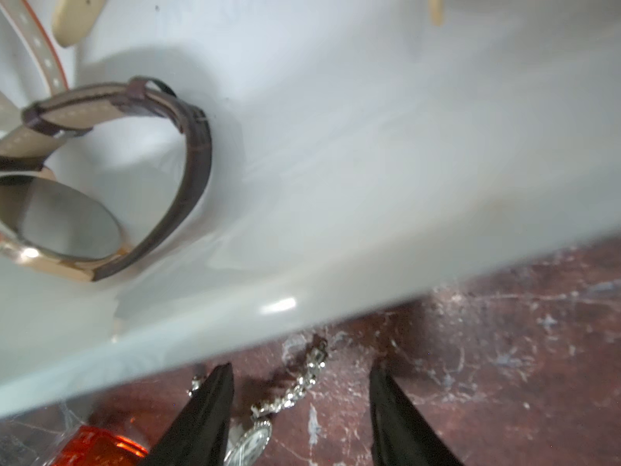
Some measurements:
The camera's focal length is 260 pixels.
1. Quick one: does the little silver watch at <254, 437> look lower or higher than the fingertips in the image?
In the image, the little silver watch at <254, 437> appears lower than the fingertips.
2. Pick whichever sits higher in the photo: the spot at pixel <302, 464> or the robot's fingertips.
The robot's fingertips are higher in the photo.
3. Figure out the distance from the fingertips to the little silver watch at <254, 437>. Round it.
It measures 6 cm.
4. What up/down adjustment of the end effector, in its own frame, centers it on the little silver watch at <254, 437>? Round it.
Shift 5 cm down.
